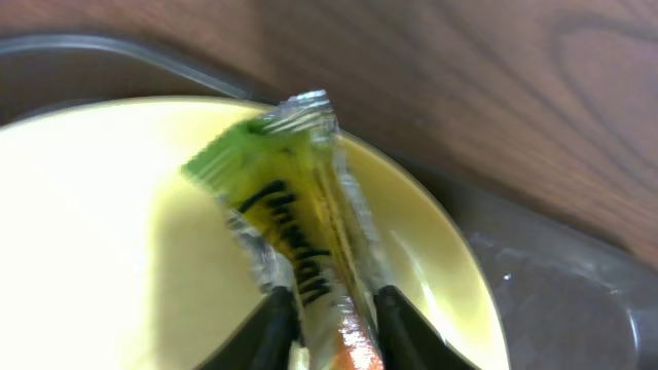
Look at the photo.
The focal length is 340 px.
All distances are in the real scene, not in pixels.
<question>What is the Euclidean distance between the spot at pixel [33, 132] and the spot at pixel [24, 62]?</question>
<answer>Around 0.031 m, point to point.</answer>
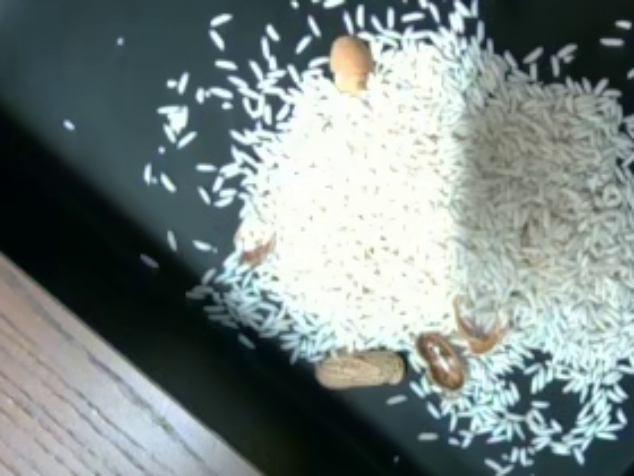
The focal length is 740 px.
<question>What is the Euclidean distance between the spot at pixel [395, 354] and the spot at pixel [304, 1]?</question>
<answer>Around 0.112 m, point to point.</answer>
